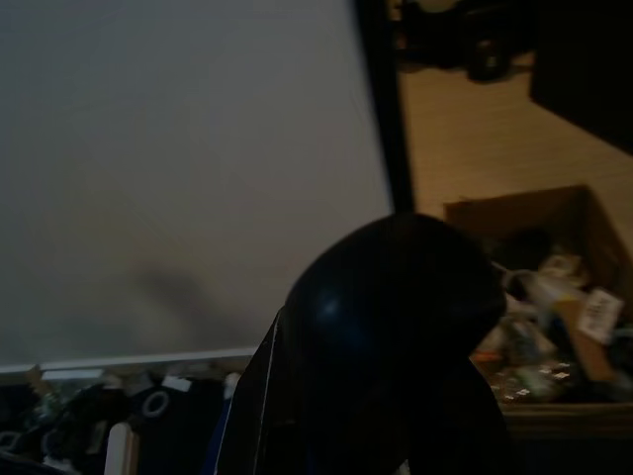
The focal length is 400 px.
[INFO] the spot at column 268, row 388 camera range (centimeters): 7.4
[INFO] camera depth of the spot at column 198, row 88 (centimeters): 36.9
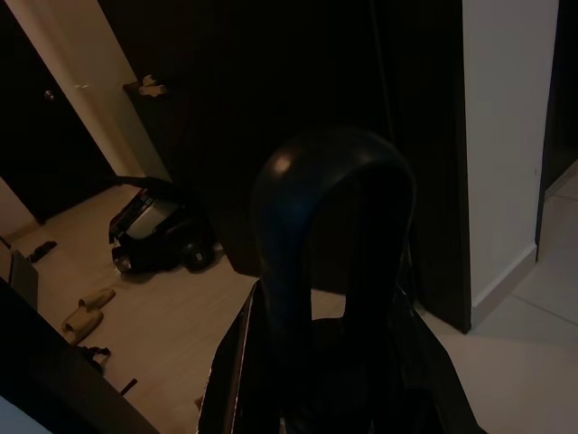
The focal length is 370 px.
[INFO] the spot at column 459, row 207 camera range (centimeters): 77.7
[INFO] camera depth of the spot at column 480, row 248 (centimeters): 88.1
